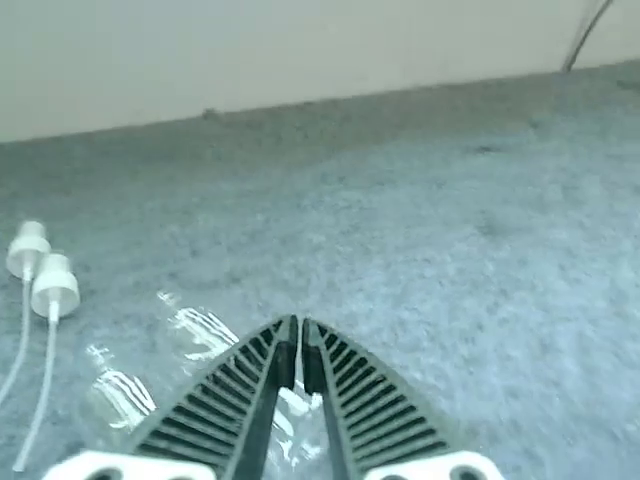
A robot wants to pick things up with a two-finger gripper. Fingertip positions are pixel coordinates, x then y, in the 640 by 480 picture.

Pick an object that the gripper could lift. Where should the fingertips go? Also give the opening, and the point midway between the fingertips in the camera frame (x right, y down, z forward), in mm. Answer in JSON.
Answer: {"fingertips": [[7, 295], [88, 254]], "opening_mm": 47, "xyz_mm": [-169, 20, 271]}

